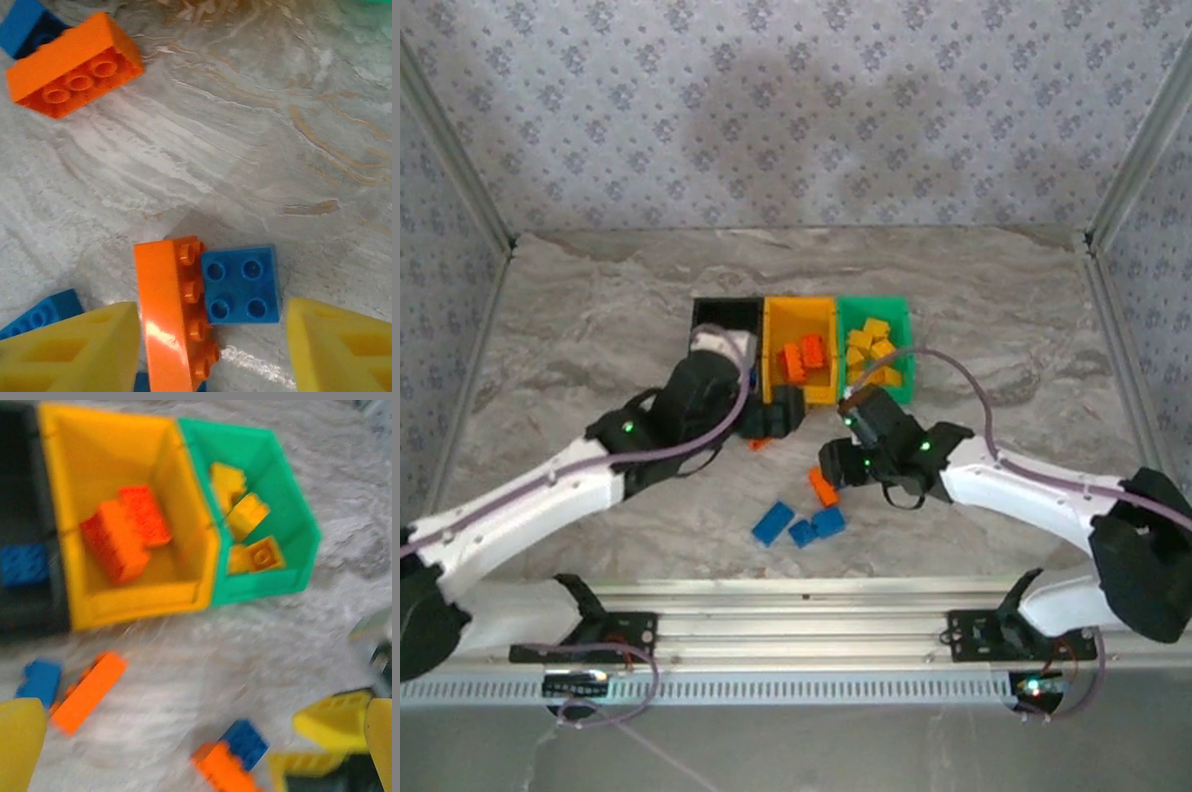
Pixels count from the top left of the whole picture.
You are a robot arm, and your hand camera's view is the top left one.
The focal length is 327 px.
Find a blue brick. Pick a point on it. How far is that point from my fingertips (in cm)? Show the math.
Where the fingertips would meet: at (213, 315), depth ≈ 9.3 cm
Blue brick: at (242, 283), depth ≈ 13.8 cm
Ahead = object depth − fingertip depth = 13.8 − 9.3 = 4.5 cm
Right of the fingertips ≈ 1.3 cm
Down from the fingertips ≈ 0.4 cm
Distance = √(ahead² + right² + down²) = √(4.5² + 1.3² + 0.4²) = 4.7 cm
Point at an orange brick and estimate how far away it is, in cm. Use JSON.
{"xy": [168, 313], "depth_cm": 13.6}
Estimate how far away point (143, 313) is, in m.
0.139
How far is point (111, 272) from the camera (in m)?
0.179
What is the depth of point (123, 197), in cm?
18.0
